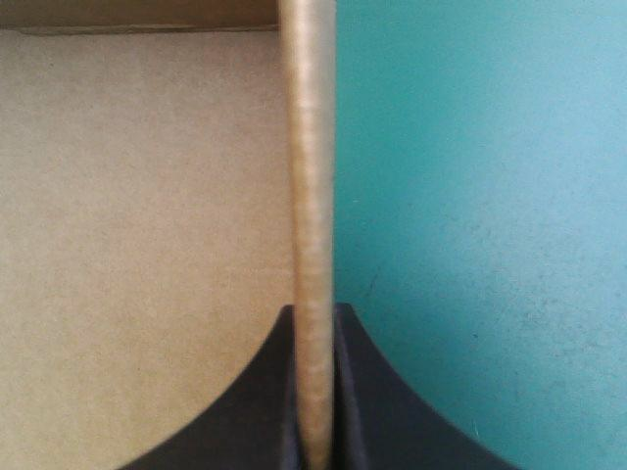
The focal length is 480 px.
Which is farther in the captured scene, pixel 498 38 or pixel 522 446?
pixel 498 38

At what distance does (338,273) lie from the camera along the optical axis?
373 millimetres

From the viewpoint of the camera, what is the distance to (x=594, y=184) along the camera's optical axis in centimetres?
32.2

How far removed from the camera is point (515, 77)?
36.9 cm

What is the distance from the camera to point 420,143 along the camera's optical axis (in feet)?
1.254

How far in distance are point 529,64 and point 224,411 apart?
0.371 meters

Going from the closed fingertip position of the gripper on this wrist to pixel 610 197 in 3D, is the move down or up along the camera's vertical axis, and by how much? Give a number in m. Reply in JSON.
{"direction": "up", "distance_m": 0.042}

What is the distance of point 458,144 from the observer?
370mm

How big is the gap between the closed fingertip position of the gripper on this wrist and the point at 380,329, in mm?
234

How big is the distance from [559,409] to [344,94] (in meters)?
0.286

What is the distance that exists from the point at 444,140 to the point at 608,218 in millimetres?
123

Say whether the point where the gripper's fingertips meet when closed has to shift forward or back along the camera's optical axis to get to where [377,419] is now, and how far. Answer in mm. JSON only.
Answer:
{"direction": "back", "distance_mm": 51}

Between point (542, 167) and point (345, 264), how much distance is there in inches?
6.14

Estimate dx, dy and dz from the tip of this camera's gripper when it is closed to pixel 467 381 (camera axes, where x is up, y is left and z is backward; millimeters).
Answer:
(-76, -98, -190)

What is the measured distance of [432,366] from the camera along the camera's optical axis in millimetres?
324

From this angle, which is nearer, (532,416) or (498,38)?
(532,416)

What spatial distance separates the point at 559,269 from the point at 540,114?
0.115 m

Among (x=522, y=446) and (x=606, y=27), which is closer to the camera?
(x=522, y=446)

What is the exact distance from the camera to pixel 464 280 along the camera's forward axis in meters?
0.334

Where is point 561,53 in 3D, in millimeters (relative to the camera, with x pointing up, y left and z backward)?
(118, -184, -361)

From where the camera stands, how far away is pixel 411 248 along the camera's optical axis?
357 millimetres

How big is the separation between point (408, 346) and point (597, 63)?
0.792 feet

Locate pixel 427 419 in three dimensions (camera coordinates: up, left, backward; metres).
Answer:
(-0.031, -0.017, -0.073)

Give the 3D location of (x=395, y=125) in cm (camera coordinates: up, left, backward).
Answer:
(7.1, -6.8, -39.7)

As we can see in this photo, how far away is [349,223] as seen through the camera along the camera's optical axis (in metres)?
0.384
